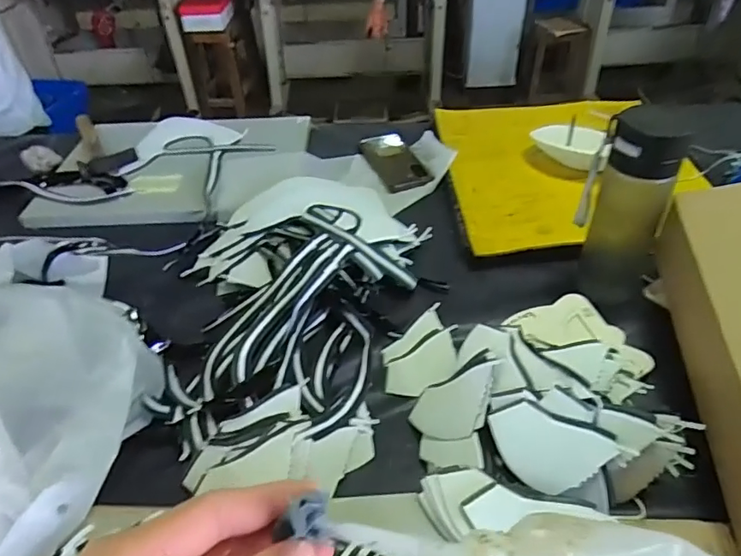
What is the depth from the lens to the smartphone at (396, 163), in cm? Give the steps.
Edge pixels: (375, 136), (413, 188)
Real size across the view ≈ 10.6 cm
Size in pixels = √((413 − 375)² + (188 − 136)²) = 64 px
Focal length ≈ 530 px
Depth = focal length × real size ÷ size in pixels = 530 × 10.6 ÷ 64 = 87.8 cm
